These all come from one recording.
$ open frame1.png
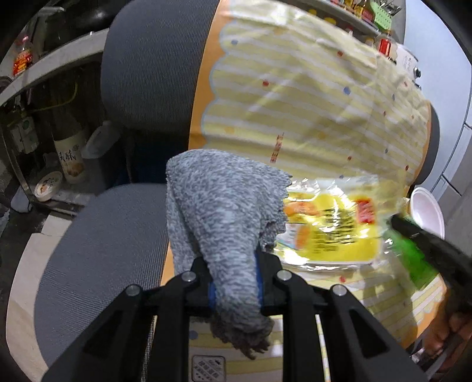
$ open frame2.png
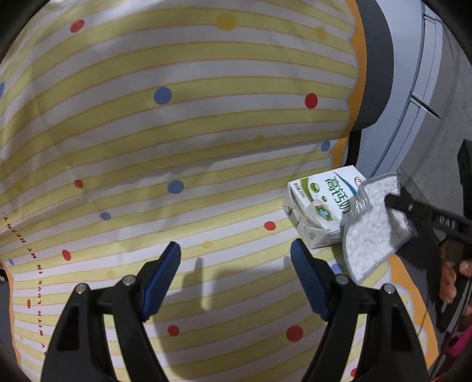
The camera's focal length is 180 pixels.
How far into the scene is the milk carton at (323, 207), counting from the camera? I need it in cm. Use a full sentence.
Measured from the camera, the milk carton at (323, 207) is 16.6cm away.
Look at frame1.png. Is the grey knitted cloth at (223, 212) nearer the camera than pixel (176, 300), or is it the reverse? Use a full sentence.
Looking at the grey knitted cloth at (223, 212) and pixel (176, 300), what sits nearer the lens is pixel (176, 300).
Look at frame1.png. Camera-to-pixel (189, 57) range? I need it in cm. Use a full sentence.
The distance from the camera to pixel (189, 57) is 19.5cm.
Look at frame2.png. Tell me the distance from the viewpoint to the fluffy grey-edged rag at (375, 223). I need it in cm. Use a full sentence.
The estimated depth of the fluffy grey-edged rag at (375, 223) from the camera is 15.2cm.
